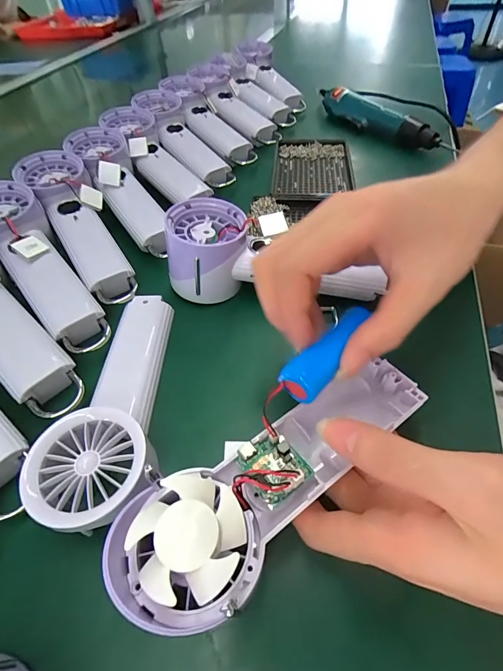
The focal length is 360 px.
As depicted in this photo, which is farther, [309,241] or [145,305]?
[145,305]

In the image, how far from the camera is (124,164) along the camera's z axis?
38.0cm

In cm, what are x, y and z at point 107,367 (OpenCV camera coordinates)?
(-10.1, 2.3, 24.9)

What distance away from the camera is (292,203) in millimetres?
369

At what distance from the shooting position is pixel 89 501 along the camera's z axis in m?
0.175

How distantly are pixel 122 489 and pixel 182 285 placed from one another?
0.522ft

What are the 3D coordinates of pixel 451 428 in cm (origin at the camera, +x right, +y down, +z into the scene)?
(13.7, 6.4, 24.4)

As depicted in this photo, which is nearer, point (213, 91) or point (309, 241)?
point (309, 241)

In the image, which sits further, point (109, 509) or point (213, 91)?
point (213, 91)

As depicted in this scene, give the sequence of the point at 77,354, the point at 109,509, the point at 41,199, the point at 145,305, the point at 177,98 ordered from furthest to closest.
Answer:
the point at 177,98, the point at 41,199, the point at 145,305, the point at 77,354, the point at 109,509

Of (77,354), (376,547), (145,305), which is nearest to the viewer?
(376,547)

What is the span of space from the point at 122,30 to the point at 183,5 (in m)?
0.823

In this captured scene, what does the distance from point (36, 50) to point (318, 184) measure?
1150mm

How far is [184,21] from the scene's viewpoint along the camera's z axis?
1.626m

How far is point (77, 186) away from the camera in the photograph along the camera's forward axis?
1.097 feet

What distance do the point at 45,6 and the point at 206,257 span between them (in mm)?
1683

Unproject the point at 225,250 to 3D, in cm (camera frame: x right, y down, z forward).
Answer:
(-1.9, -6.1, 25.7)

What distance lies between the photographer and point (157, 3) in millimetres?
1343

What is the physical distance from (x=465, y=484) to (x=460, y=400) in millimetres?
146

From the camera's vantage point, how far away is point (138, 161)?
40.5 cm

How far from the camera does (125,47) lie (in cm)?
105.7

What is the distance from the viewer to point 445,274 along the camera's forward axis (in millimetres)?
171

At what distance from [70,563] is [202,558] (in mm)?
100
